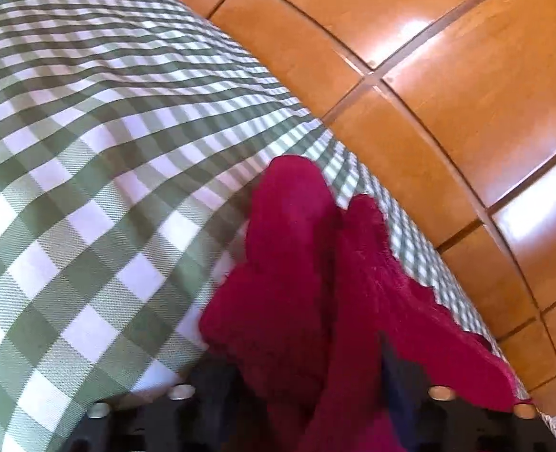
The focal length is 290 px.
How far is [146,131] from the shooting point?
14.6 cm

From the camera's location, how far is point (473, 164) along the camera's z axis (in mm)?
513

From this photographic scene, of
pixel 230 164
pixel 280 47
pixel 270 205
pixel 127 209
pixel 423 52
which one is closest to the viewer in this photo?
pixel 127 209

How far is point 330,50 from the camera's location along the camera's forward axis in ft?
1.71

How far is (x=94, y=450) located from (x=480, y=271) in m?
0.77

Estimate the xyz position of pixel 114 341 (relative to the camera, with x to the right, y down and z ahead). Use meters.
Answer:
(-0.053, 0.034, 0.078)

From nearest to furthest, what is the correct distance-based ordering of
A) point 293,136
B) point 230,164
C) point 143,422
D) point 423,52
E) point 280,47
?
1. point 143,422
2. point 230,164
3. point 293,136
4. point 423,52
5. point 280,47

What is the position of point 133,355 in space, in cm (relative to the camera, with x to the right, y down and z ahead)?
(-4.8, 3.9, 8.0)

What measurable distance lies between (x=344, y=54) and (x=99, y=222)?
0.58m

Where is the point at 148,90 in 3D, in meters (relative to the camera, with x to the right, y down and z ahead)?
(-0.090, -0.095, 0.173)

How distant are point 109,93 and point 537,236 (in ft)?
2.65

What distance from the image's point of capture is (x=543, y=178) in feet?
1.49

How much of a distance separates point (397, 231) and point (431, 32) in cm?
43.8

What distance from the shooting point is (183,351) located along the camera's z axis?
9.1 cm

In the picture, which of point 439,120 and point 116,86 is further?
point 439,120

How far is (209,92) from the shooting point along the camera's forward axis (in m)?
0.24

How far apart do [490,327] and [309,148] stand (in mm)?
734

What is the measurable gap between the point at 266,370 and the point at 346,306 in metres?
0.05

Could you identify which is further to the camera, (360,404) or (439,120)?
(439,120)

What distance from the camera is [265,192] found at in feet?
0.50

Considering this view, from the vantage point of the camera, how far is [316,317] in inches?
4.46

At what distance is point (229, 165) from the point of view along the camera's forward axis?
186 mm

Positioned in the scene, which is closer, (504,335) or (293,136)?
(293,136)
